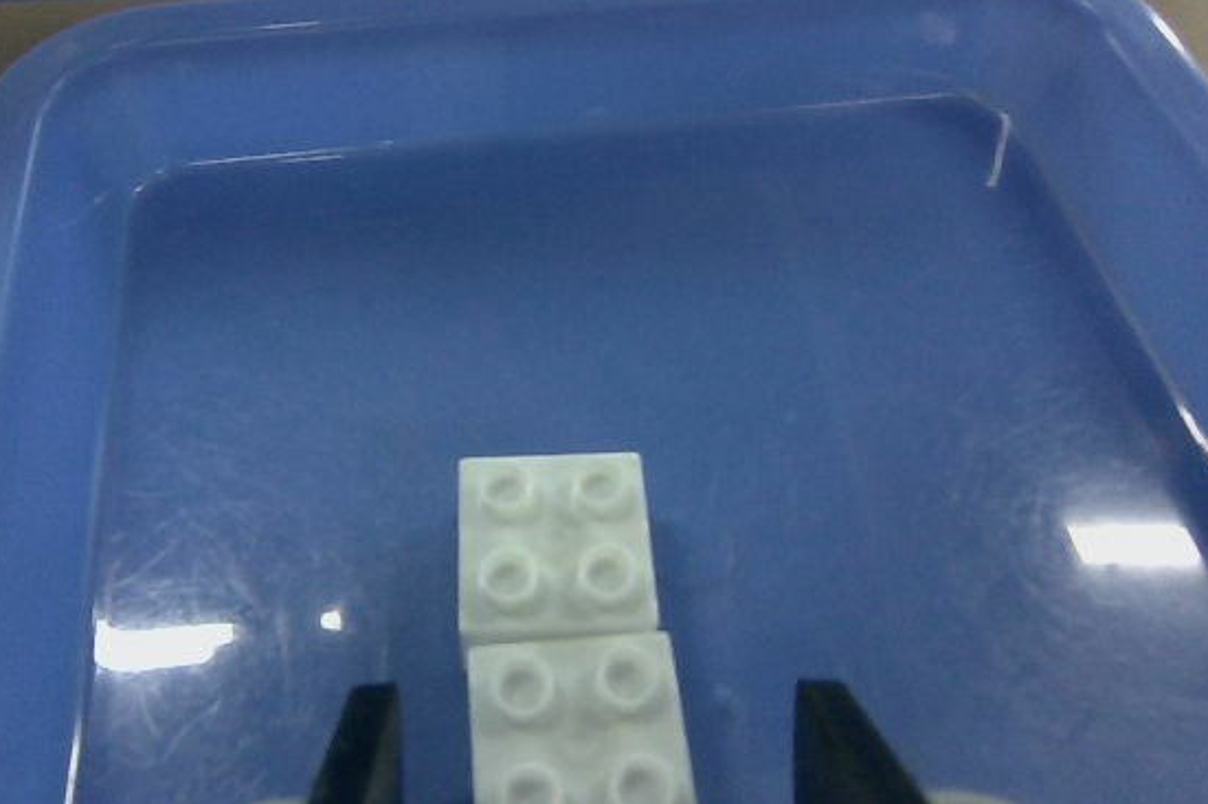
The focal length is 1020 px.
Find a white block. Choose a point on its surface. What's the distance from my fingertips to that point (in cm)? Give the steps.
Where the fingertips would meet: at (595, 734), depth ≈ 16.0 cm
White block: at (583, 767), depth ≈ 15.3 cm
Forward = object depth − fingertip depth = 15.3 − 16.0 = -0.7 cm
Right of the fingertips ≈ -0.2 cm
Down from the fingertips ≈ 0.2 cm
Straight-line distance = √(forward² + right² + down²) = √((-0.7)² + (-0.2)² + 0.2²) = 0.8 cm
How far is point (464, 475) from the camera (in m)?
0.180
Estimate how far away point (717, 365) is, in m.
0.217
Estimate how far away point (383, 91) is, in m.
0.245
